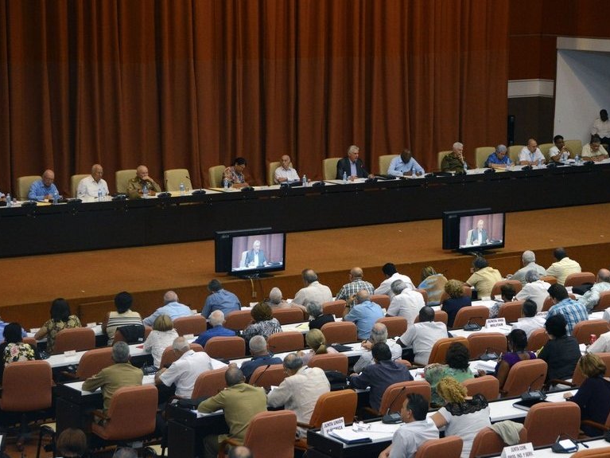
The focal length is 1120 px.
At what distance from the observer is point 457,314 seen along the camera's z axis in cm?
1040

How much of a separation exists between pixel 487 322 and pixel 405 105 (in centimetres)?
991

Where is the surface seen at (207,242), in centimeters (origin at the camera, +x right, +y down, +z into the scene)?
(-128, 18, 1473)

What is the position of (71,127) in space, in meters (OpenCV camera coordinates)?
(-3.48, -1.51, 16.66)

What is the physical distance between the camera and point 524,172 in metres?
17.1

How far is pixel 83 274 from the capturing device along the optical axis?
42.5 feet

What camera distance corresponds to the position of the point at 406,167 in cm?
1680

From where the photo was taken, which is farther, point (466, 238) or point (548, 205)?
point (548, 205)

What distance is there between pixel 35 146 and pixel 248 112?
3556 mm

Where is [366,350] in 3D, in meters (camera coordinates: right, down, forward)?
(0.50, 0.99, 9.18)

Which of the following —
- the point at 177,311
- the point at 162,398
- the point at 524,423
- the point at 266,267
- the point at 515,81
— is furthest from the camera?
the point at 515,81

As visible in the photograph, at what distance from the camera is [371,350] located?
8.43 metres

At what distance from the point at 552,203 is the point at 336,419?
11326mm

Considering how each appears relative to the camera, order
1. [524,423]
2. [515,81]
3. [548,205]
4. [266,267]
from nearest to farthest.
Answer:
1. [524,423]
2. [266,267]
3. [548,205]
4. [515,81]

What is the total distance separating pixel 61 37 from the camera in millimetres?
16157

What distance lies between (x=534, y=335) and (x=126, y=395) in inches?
147

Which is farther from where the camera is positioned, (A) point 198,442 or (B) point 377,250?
(B) point 377,250

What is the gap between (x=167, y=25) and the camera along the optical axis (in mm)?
17022

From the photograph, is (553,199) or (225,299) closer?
(225,299)

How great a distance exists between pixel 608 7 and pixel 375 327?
43.7 feet

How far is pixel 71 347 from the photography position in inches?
376

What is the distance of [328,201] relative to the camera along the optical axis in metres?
15.6

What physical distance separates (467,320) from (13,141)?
329 inches
